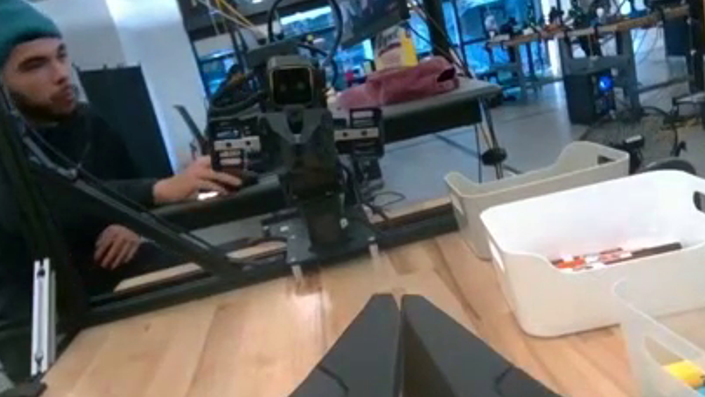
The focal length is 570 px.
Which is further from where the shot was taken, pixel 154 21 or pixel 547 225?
pixel 154 21

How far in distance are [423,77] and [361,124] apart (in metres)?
0.540

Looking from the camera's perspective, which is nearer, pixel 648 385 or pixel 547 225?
pixel 648 385

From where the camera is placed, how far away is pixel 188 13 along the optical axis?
4.954 m

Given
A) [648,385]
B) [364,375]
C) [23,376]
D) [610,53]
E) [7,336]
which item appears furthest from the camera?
[610,53]

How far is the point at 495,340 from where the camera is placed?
484 mm

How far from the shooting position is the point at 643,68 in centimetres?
477.7

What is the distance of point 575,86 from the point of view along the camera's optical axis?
4482 millimetres

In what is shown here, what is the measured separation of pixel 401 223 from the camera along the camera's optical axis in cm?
81.2

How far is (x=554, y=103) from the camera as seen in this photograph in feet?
16.481

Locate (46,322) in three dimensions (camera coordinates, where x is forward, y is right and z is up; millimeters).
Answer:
(682, -377, -153)

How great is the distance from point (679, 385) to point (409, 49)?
1.233 meters

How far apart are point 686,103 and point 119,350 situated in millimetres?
4166

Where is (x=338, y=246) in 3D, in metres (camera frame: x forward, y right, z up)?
(0.758, -0.019, -0.065)

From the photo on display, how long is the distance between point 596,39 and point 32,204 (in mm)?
4644

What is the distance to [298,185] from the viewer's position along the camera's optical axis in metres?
0.741

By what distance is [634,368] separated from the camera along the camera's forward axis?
352mm

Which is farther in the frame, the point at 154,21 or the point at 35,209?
the point at 154,21

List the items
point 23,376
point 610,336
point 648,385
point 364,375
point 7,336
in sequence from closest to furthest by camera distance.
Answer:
point 364,375 < point 648,385 < point 610,336 < point 23,376 < point 7,336

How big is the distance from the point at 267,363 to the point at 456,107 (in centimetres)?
68.2

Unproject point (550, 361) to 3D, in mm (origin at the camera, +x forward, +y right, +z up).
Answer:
(437, 155, -127)

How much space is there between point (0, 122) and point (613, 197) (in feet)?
2.296

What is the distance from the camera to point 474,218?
64.1 centimetres
